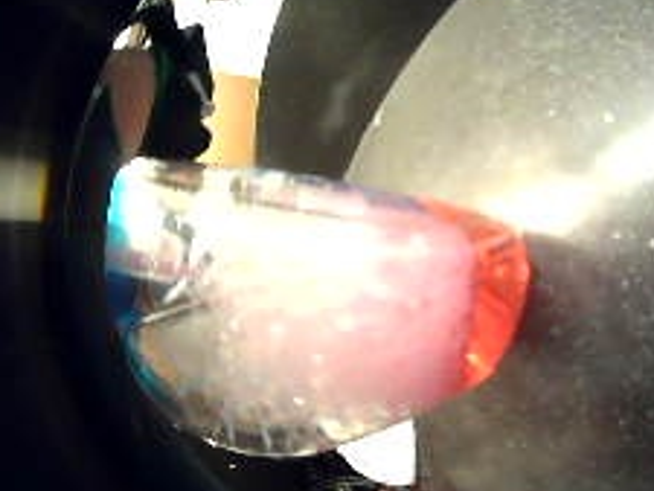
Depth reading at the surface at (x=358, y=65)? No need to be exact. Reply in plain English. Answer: It's about 27cm away.
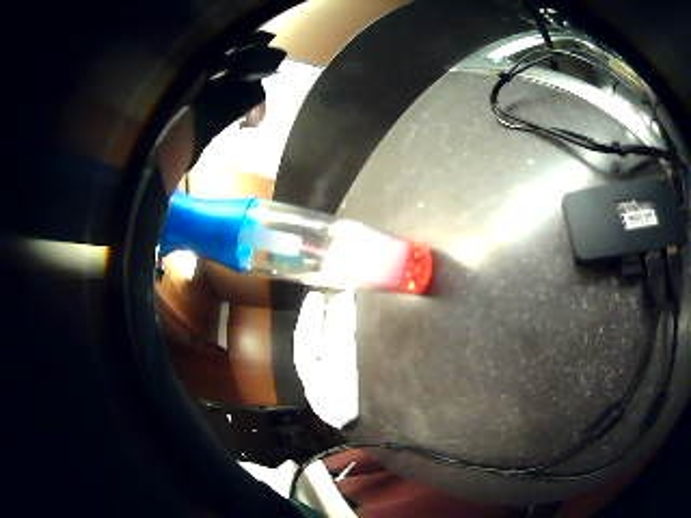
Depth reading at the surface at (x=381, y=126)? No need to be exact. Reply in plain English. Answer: It's about 31cm away.
